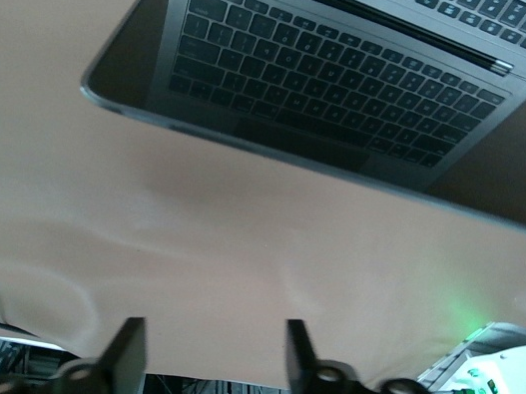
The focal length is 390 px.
Operator: In image coordinates, is the keyboard near x=262, y=61 located right or left of the laptop?
Robot: Left
Operator: Quick check: is the keyboard near x=262, y=61 more than 20 cm wide?
Robot: No
